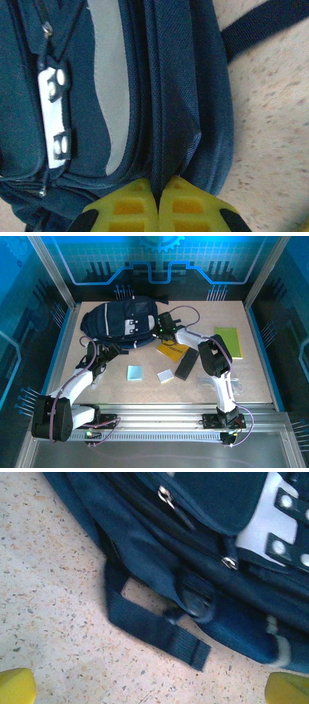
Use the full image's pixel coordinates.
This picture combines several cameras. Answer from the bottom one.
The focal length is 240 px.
Q1. How far is it, along the gripper's heading, from the fingertips to the student bag at (212,574)?
a) 18.1 centimetres b) 7.6 centimetres c) 27.9 centimetres d) 11.7 centimetres
A1. d)

Q2. How much should the hand move in the plane at right angles to the fingers to point right at the student bag at (212,574)?
a) 5.2 centimetres right, 0.1 centimetres up b) 5.2 centimetres left, 0.1 centimetres up
A2. a)

Q3. how far ahead of the gripper tips is the loose strap at (152,627) along its axis
a) 15.0 centimetres b) 9.0 centimetres
A3. b)

